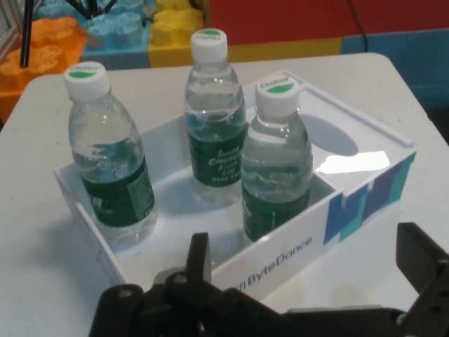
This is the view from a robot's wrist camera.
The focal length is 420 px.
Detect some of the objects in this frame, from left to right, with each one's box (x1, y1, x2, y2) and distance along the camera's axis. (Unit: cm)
1. orange toy block: [0, 18, 86, 123], 94.9 cm
2. white box tray: [55, 71, 415, 299], 40.7 cm
3. plastic water bottle: [65, 62, 157, 244], 35.4 cm
4. blue toy block: [81, 12, 151, 70], 95.0 cm
5. yellow toy block: [148, 8, 203, 67], 95.1 cm
6. plastic water bottle: [185, 29, 246, 205], 39.1 cm
7. yellow toy block: [229, 38, 342, 62], 99.1 cm
8. plastic water bottle: [241, 75, 312, 242], 32.6 cm

